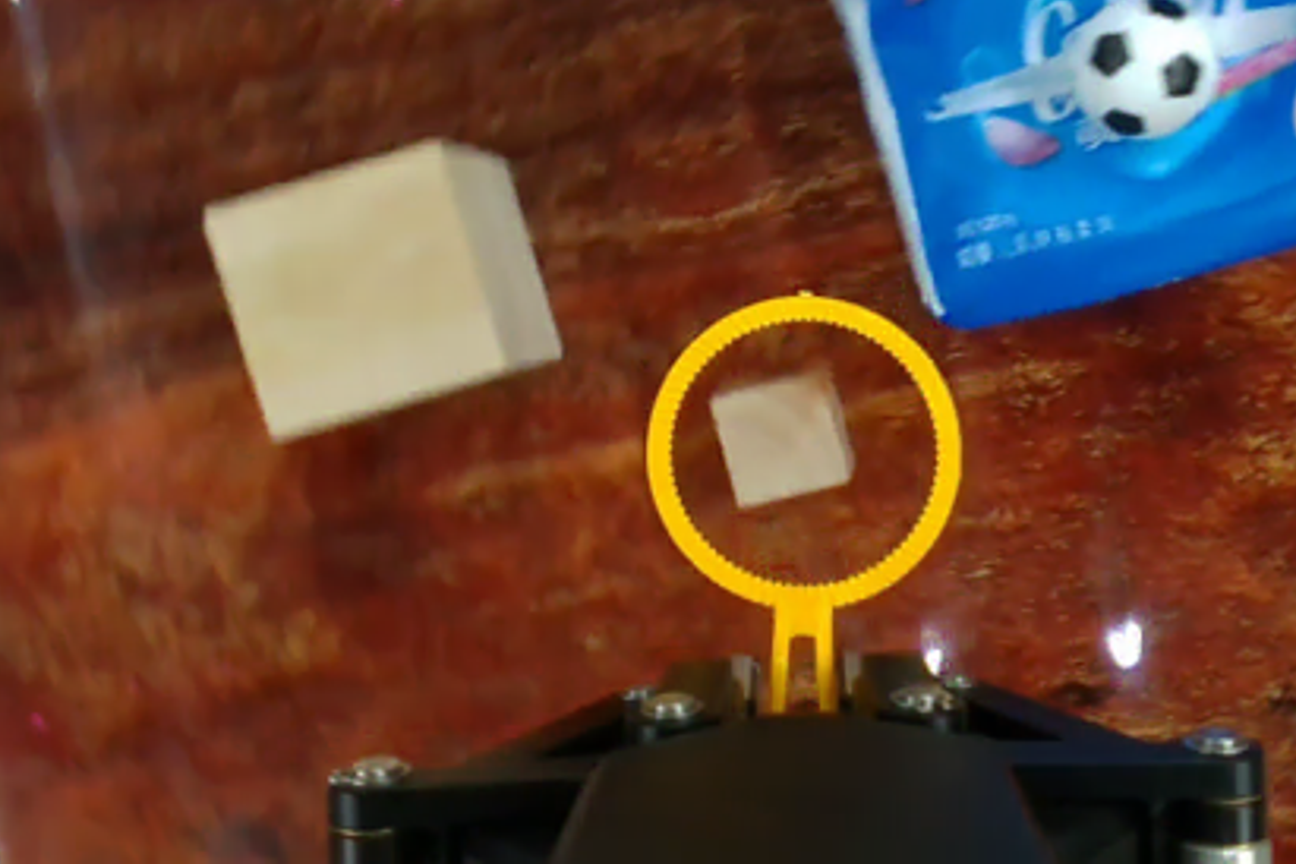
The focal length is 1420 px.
Suppose the large wooden cube at pixel (370, 253) was accidentally set down in the blue pack's spot. To return it, should it go right or left in this view?
A. right
B. left
B
If this photo were rotated 90 degrees clockwise, would the blue pack be below or above the large wooden cube at pixel (370, 253)?
A. above
B. below
B
Cropping slivers off the image's lower edge, which object is lost sooner, the large wooden cube at pixel (370, 253) or the blue pack?
A. the blue pack
B. the large wooden cube
B
